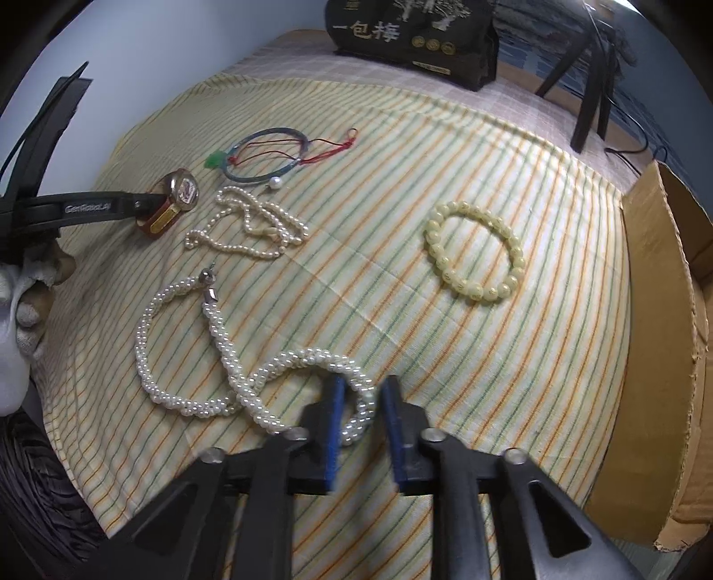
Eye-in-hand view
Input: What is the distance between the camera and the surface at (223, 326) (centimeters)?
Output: It's roughly 13.5 cm from the lens.
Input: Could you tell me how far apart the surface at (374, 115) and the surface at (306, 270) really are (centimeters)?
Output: Approximately 15.5 cm.
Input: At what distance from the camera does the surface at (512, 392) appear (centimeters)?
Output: 11.1 cm, roughly.
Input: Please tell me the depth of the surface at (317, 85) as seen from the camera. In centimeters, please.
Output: Its depth is about 21.6 cm.
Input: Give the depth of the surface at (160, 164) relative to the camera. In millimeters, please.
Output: Looks like 198 mm.
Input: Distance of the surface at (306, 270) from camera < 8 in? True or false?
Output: True.
